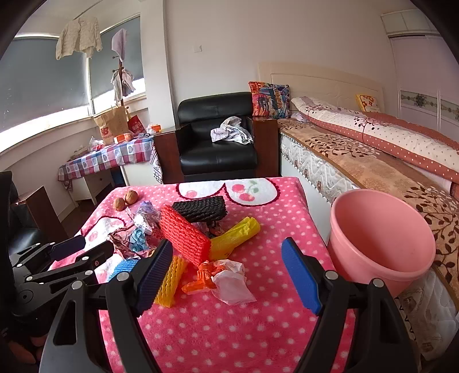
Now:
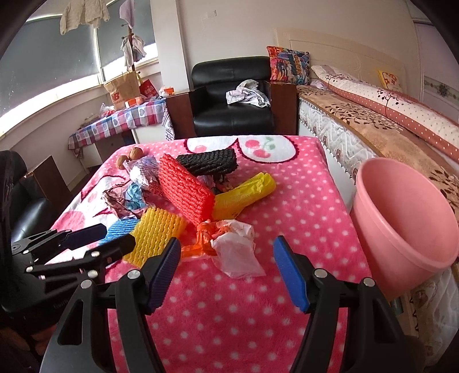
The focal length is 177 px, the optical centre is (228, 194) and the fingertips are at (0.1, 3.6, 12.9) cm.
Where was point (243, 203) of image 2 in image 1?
[234, 245]
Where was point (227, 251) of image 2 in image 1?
[225, 284]
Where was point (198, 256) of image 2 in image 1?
[201, 289]
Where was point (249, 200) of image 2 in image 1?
[238, 242]
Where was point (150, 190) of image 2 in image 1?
[152, 234]
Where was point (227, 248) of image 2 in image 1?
[224, 282]
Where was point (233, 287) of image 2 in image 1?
[231, 312]
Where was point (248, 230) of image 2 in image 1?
[239, 267]
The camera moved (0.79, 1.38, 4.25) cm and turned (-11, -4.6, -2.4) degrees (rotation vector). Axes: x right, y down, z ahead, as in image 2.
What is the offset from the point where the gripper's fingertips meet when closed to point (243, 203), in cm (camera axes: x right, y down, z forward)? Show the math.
Match in image 1: (234, 245)
Lens distortion: small
Corrected for the turn = (234, 245) rotated by (11, 4.6, 2.4) degrees = (246, 210)
Parallax in y = 210 - 203 = 7 px, too small to triangulate
Depth ~ 20.8 cm
Right of the camera = (x - centre x) * depth / focal length = (243 - 228) * 20.8 / 177 = 1.8 cm
Down from the camera = (y - centre y) * depth / focal length = (203 - 194) * 20.8 / 177 = 1.1 cm
From the fingertips = (right, down, depth) - fingertips = (1.8, 1.1, 20.8) - (0.1, 3.6, 12.9) = (1.7, -2.5, 7.9) cm
Is that point where the fingertips would close? no
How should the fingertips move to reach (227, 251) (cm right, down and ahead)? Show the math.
Match in image 1: (225, 284)
Lens distortion: small
Corrected for the turn = (225, 284) rotated by (11, 4.6, 2.4) degrees = (236, 245)
Parallax in x = 236 - 227 = 9 px, too small to triangulate
Depth ~ 13.6 cm
Right of the camera ~ 0.0 cm
Down from the camera ~ 4.6 cm
From the fingertips = (right, down, depth) - fingertips = (0.0, 4.6, 13.6) - (0.1, 3.6, 12.9) = (-0.1, 1.0, 0.7) cm
Is that point where the fingertips would close? maybe
